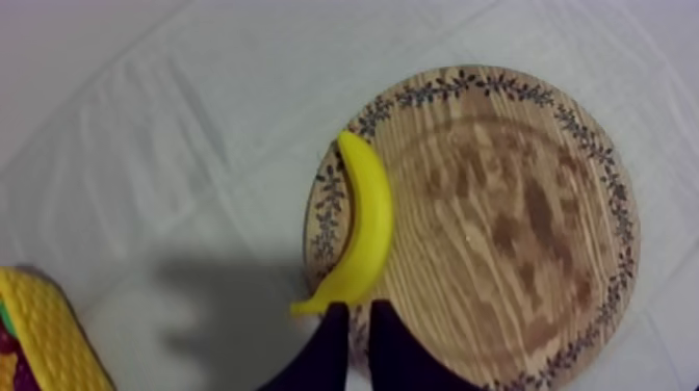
The distance from the camera to the board at (488, 219) is 0.354 m.
The direct distance between the board at (488, 219) and point (19, 208) works out to 0.576 m.
Point (304, 90) lies at roughly 0.388 m from the camera.
The distance between the lens and point (474, 174) is 0.361 m.
Point (318, 180) appears at a camera distance of 0.373 m.
The real-world distance between point (209, 42) and point (318, 180) is approximately 0.205 m.
The distance from the camera to point (128, 131) is 0.400 m.
Along the camera's viewing axis, point (19, 208) is 0.408 m out.
